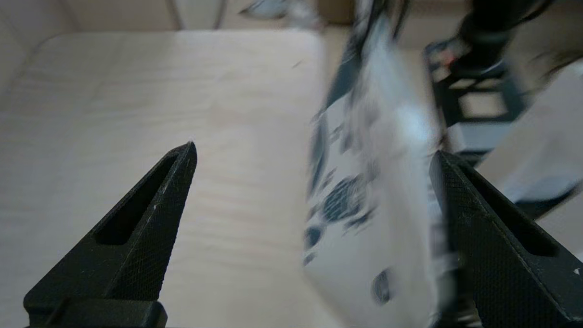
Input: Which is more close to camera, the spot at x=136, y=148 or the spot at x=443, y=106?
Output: the spot at x=136, y=148
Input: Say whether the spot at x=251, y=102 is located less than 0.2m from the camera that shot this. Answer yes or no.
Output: no
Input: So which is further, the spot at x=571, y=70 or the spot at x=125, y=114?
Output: the spot at x=125, y=114
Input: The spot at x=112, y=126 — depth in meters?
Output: 0.314m
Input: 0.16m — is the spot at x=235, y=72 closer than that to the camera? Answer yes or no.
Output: no
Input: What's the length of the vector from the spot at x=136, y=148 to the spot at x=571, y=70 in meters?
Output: 0.398m
